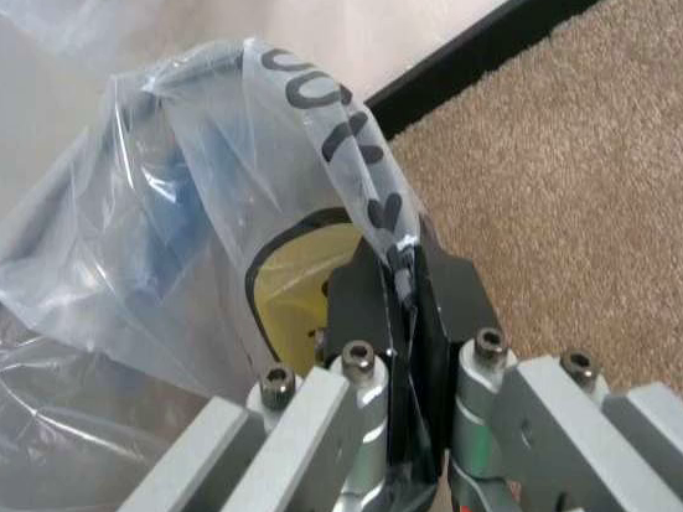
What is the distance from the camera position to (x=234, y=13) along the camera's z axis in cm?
33.8

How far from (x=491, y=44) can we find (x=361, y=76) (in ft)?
0.433

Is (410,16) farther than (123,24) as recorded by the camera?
Yes

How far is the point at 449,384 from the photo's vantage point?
9.7 centimetres

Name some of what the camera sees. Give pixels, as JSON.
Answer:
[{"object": "yellow smiley", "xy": [298, 275]}]

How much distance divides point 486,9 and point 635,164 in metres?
0.167

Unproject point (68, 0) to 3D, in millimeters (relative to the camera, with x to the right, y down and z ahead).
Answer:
(-170, -120, 250)

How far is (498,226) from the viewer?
374 millimetres

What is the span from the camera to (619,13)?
1.184 feet

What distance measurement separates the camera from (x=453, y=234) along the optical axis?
39.6 centimetres

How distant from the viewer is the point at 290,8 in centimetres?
34.4

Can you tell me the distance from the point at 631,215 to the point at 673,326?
0.239ft

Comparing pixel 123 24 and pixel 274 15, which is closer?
pixel 123 24

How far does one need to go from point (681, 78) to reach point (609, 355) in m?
0.187

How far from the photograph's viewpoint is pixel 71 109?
1.254ft

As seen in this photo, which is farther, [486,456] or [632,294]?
[632,294]

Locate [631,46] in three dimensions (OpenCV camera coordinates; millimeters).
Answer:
(259, -140, 350)

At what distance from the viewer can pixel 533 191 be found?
36.6cm
